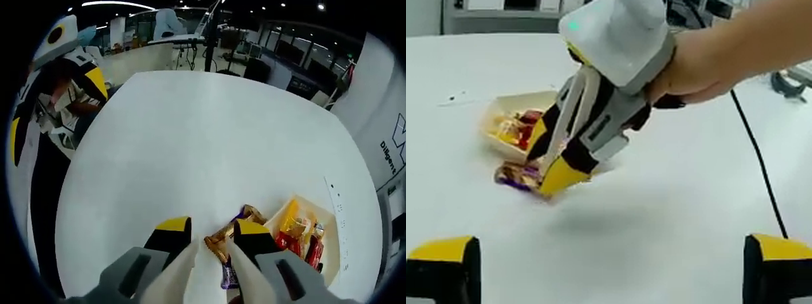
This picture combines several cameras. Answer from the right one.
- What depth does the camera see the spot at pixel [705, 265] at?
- 28.2 centimetres
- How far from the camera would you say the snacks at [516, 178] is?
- 33.0 centimetres
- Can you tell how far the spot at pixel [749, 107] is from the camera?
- 79.0 centimetres
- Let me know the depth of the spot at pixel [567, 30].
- 20.1 centimetres
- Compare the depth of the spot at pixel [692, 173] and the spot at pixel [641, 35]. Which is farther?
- The spot at pixel [692, 173]
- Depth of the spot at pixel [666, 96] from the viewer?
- 26.8 centimetres
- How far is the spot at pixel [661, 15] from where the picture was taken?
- 18.3 centimetres
